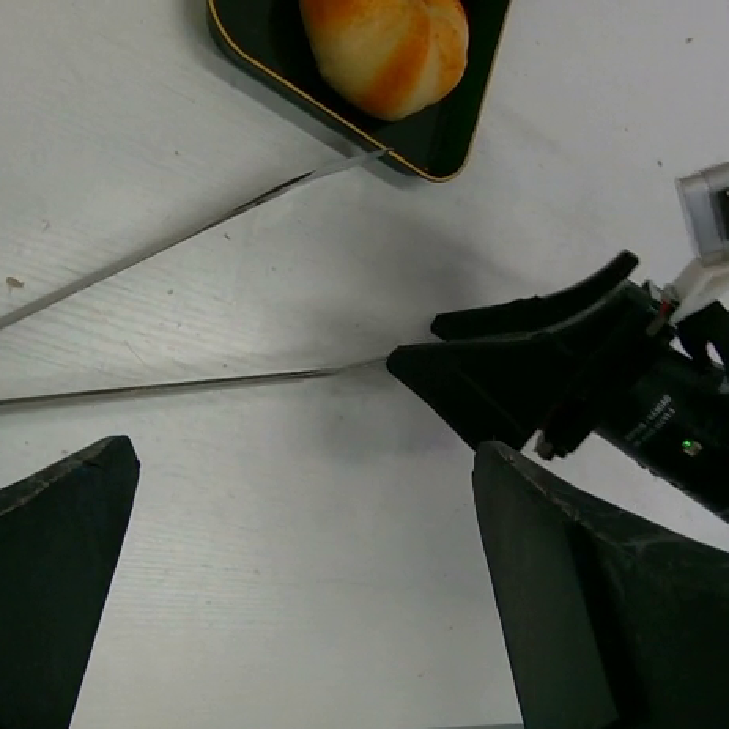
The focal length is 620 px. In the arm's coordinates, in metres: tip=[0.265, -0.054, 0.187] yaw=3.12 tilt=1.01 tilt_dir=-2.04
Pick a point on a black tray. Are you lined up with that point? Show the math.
Black tray: pixel (260, 32)
Where the gripper would land if lowered vertically: (108, 416)
Error right in the image ≈ 0.076 m
Error up in the image ≈ 0.202 m
Image right, in the arm's axes = (cos(yaw), sin(yaw)) = (cos(3.12), sin(3.12)) = (-1.000, 0.022)
Image up, in the arm's axes = (-sin(yaw), cos(yaw)) = (-0.022, -1.000)
Move = error right · image right + error up · image up = 0.076 · (-1.000, 0.022) + 0.202 · (-0.022, -1.000) = (-0.080, -0.200) m
New position = tip + move = (0.265, -0.054) + (-0.080, -0.200) = (0.185, -0.254) m
Length of the move = √((-0.080)² + (-0.200)²) = 0.215 m
Lined up (within 0.02 m)? 0.215 ≥ 0.02, so no
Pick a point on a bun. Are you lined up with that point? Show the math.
Bun: pixel (392, 55)
Where the gripper would land if lowered vertically: (108, 416)
Error right in the image ≈ 0.127 m
Error up in the image ≈ 0.184 m
Image right, in the arm's axes = (cos(yaw), sin(yaw)) = (cos(3.12), sin(3.12)) = (-1.000, 0.022)
Image up, in the arm's axes = (-sin(yaw), cos(yaw)) = (-0.022, -1.000)
Move = error right · image right + error up · image up = 0.127 · (-1.000, 0.022) + 0.184 · (-0.022, -1.000) = (-0.131, -0.181) m
New position = tip + move = (0.265, -0.054) + (-0.131, -0.181) = (0.134, -0.235) m
Length of the move = √((-0.131)² + (-0.181)²) = 0.223 m
Lined up (within 0.02 m)? 0.223 ≥ 0.02, so no
